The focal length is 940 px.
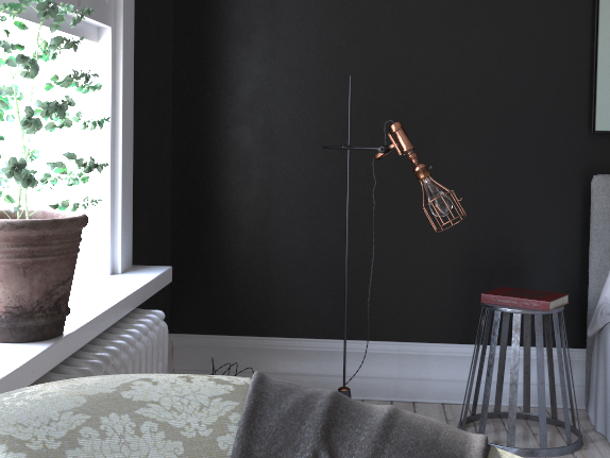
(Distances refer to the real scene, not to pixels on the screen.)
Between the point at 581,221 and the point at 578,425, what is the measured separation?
3.79 ft

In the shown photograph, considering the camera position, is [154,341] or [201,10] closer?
[154,341]

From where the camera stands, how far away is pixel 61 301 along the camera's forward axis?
2.63 m

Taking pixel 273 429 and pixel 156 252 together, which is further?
pixel 156 252

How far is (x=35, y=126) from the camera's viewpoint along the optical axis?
8.02 feet

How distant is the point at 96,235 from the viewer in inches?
148

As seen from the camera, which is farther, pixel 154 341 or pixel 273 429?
pixel 154 341

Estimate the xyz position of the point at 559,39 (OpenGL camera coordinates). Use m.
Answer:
(1.39, 1.03, -5.13)

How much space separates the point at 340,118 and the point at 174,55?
3.31ft

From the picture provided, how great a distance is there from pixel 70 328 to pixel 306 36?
290 cm

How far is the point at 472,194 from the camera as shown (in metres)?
5.25

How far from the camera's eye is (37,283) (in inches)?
100

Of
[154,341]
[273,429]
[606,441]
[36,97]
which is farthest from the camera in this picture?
[606,441]

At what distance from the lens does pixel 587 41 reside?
5.12m

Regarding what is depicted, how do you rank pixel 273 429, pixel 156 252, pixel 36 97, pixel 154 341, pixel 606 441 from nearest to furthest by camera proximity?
pixel 273 429 → pixel 154 341 → pixel 36 97 → pixel 606 441 → pixel 156 252

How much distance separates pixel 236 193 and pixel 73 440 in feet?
13.7

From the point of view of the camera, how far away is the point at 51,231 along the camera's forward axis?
2.52 m

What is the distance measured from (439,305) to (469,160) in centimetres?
82

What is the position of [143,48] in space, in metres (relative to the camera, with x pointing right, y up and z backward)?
(-0.80, 0.90, -4.63)

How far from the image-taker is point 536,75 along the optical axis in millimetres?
5160

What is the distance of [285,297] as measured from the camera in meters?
5.39

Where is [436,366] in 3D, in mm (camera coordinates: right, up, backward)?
(733, -764, -5341)

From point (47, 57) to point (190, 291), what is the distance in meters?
2.86
